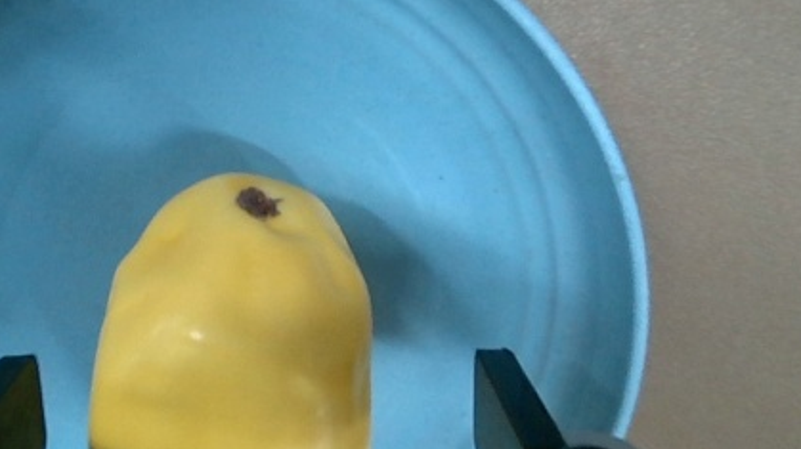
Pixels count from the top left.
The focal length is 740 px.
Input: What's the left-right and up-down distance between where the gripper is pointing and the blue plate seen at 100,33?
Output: left 3.4 cm, up 8.5 cm
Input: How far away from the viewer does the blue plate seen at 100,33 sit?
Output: roughly 16.2 cm
